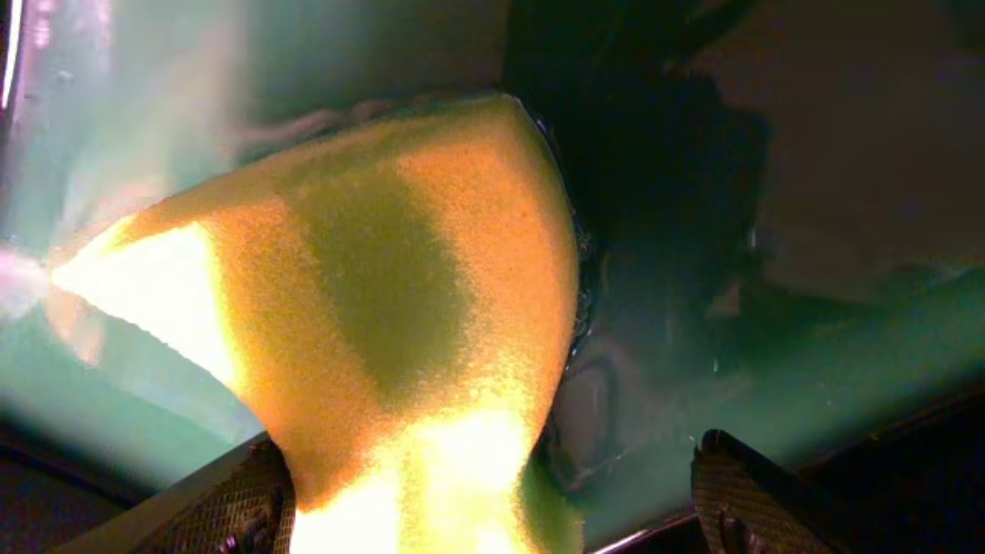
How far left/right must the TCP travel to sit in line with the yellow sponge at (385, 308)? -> From here, 16 millimeters to the left.
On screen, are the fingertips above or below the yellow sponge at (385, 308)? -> In the photo, the fingertips are below the yellow sponge at (385, 308).
